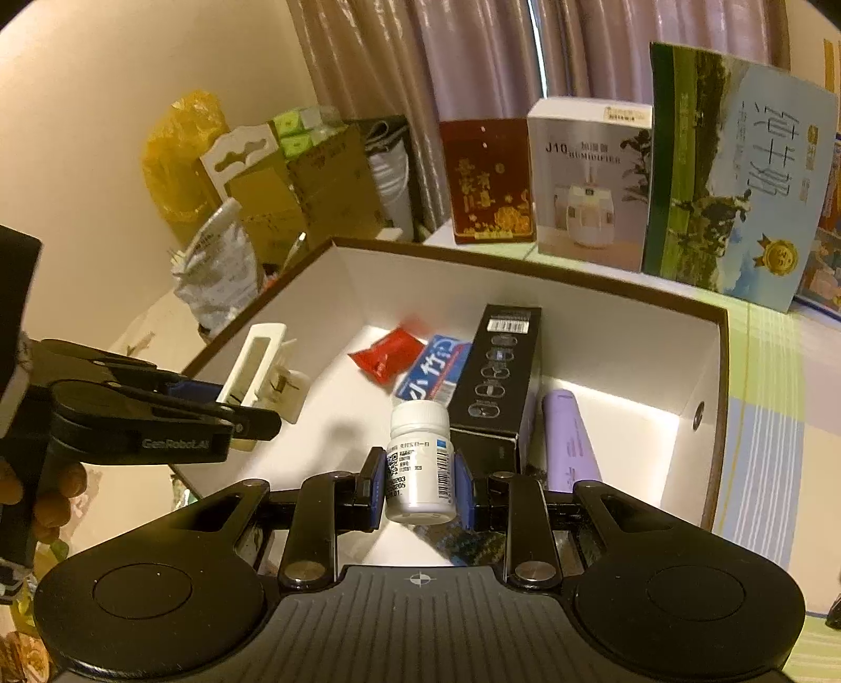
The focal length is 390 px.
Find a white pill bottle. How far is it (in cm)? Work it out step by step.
Pixel: (419, 465)
Edges: (421, 400), (421, 524)
Size in pixels = 524 - 400 = 124 px
True size ~ 4.5 cm
Depth = focal length * true size / size in pixels = 390 * 4.5 / 124 = 14.2 cm
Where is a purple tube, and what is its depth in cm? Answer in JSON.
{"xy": [571, 461], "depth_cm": 25.2}
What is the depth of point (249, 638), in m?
0.041
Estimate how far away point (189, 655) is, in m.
0.034
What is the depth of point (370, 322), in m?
0.431
